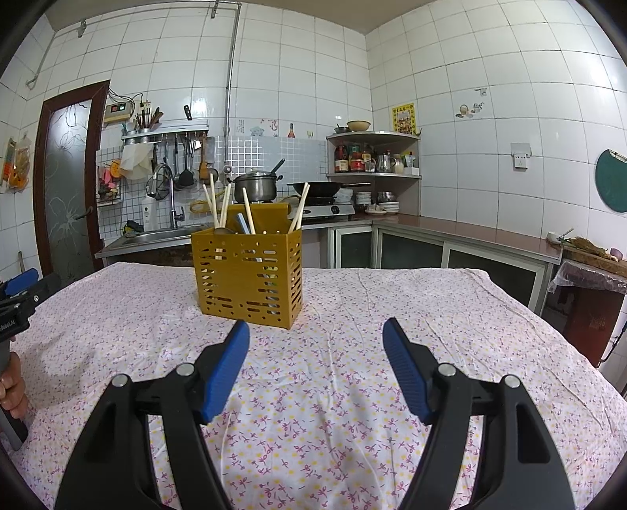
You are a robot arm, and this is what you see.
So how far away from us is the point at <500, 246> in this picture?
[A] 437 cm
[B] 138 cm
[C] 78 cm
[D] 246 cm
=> C
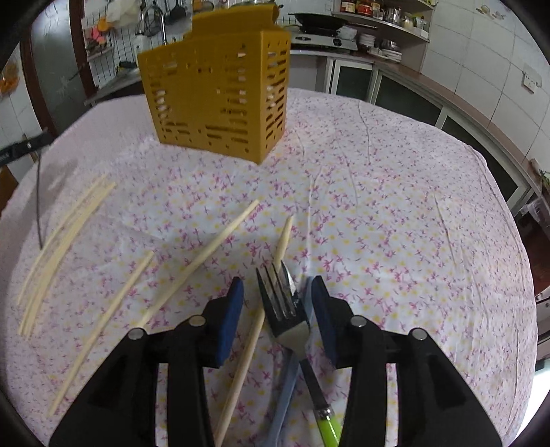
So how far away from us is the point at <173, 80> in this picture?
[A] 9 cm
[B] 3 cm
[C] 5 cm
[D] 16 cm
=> D
